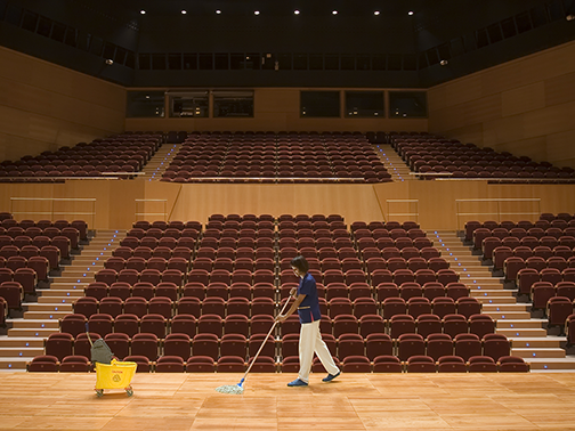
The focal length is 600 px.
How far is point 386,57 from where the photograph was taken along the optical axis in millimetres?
18639

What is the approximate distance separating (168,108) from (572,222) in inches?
498

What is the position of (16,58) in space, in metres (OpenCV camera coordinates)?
(-6.75, -3.91, 14.64)

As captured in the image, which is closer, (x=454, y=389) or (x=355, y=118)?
(x=454, y=389)

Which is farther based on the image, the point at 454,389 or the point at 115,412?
the point at 454,389

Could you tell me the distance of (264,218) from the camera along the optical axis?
422 inches

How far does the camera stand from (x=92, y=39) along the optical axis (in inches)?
666

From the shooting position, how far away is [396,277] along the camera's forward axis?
800 cm

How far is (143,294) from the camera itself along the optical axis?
7.43 m

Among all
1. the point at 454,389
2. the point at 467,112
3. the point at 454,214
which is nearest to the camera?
the point at 454,389

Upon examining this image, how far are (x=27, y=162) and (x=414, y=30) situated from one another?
1185 cm

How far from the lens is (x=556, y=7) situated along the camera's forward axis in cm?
1406

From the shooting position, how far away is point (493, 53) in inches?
626

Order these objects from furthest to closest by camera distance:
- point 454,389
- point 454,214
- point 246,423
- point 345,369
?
point 454,214 → point 345,369 → point 454,389 → point 246,423

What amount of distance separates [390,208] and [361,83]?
8.10m

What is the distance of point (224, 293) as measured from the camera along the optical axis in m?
7.48

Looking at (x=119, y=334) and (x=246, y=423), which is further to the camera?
(x=119, y=334)

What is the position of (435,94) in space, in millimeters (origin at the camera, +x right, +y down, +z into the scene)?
(4577, -3769, 18366)

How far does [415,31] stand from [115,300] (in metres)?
14.3

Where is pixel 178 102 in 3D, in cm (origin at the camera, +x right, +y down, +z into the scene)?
(-349, -364, 1892)

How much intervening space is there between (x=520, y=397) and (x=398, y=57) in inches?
632

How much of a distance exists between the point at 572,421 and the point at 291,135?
589 inches

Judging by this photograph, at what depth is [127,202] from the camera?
1120 cm
